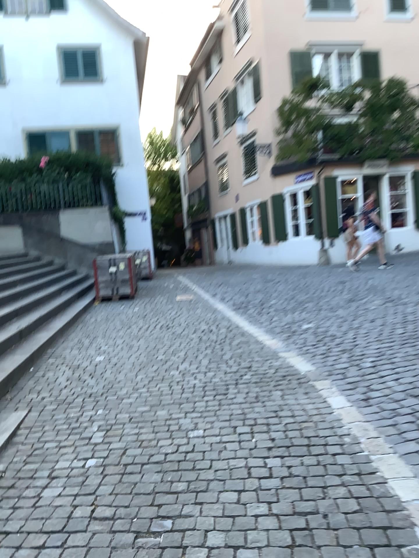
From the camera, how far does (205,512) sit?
85.5 inches

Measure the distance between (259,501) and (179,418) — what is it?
3.67 ft

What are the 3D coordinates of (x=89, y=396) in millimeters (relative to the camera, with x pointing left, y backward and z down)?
(969, -3795, 1009)

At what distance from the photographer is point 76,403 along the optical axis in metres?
3.67

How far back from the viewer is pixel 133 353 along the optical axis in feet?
16.3

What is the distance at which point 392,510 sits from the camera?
207 centimetres

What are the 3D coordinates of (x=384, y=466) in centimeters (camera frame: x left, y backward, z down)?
(-92, -244, 102)

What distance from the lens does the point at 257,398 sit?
11.6 feet

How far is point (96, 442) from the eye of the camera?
2953 millimetres

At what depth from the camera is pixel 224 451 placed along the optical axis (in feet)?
8.94

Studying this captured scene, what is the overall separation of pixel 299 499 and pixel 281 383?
1617mm

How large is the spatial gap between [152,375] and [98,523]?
212 cm

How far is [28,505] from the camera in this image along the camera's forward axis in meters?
2.32

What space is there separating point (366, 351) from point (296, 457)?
81.9 inches

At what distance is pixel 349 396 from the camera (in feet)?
11.2

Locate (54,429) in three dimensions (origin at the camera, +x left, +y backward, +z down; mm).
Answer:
(1057, -3203, 1076)
